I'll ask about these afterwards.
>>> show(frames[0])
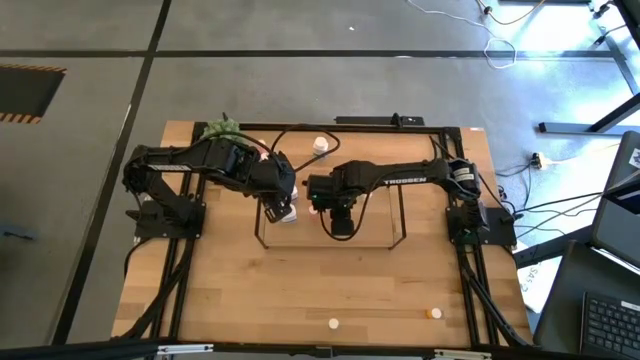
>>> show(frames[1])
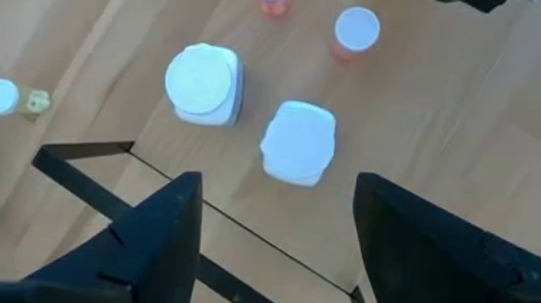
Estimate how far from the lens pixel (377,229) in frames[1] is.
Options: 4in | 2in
4in
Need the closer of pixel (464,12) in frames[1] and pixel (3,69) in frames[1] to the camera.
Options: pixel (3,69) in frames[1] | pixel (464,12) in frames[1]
pixel (464,12) in frames[1]
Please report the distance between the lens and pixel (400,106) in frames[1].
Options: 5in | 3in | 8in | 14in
14in
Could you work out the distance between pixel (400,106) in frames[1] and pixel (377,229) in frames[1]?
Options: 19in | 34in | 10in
10in
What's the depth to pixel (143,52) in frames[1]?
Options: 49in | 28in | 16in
16in
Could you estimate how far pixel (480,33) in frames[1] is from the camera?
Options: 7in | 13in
13in
